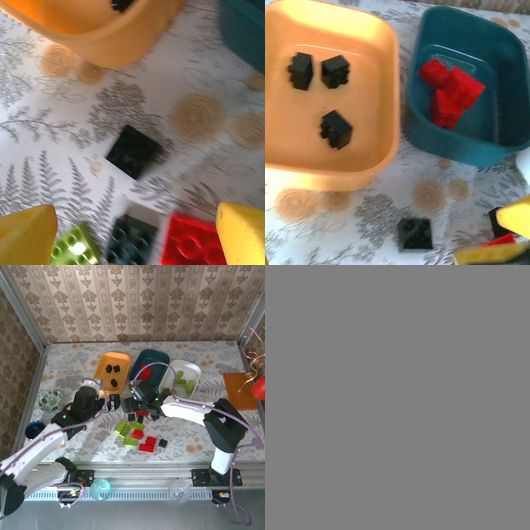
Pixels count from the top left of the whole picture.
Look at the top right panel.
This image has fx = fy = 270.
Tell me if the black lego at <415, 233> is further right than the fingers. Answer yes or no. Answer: yes
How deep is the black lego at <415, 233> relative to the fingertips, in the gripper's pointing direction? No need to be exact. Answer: 0.14 m
